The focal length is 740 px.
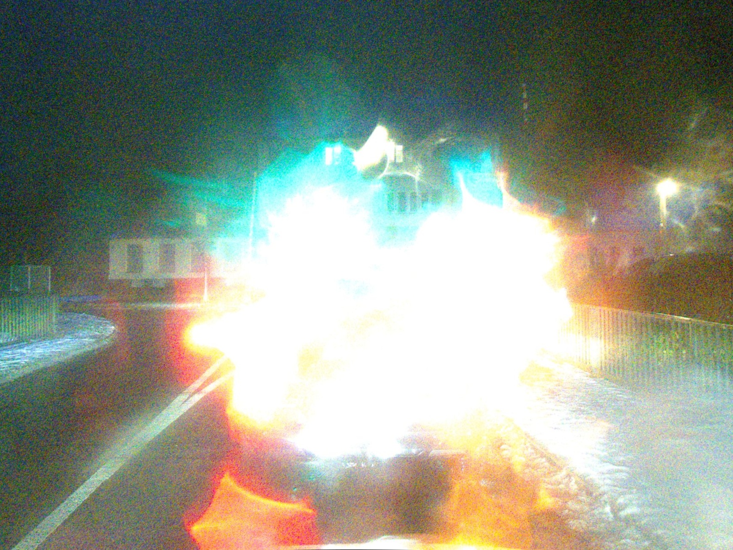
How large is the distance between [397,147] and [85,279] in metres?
27.9

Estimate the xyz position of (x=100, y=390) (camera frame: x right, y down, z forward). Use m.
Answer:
(-3.55, 1.47, 9.77)

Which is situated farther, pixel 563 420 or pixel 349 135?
pixel 349 135

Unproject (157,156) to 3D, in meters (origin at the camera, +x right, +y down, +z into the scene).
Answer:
(-19.38, -10.46, 68.20)

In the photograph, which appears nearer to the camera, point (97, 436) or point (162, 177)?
point (97, 436)

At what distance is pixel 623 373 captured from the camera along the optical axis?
372 inches

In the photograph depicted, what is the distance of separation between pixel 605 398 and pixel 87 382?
23.5 ft

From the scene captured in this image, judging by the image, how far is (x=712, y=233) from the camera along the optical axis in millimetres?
12067

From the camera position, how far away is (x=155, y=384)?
10.4m

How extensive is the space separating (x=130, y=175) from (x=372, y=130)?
27786 millimetres

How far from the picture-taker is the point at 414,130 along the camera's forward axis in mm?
48803

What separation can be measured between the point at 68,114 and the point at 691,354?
247ft

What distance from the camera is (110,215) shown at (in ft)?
214

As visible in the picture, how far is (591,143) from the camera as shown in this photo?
1251 cm

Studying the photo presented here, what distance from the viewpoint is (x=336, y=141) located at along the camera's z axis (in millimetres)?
49784

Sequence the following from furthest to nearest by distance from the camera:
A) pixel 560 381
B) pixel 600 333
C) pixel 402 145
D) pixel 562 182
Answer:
pixel 402 145, pixel 562 182, pixel 600 333, pixel 560 381

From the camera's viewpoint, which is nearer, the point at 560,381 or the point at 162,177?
the point at 560,381

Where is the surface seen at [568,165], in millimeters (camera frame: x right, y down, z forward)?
(3394, -1750, 12528)

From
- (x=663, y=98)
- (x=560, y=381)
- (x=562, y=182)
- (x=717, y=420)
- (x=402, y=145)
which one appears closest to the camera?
(x=717, y=420)

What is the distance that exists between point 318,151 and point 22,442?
4390 cm

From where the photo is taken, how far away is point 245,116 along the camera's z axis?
2958 inches

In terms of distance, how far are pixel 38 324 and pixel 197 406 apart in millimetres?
8183

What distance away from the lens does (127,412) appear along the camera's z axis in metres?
8.13
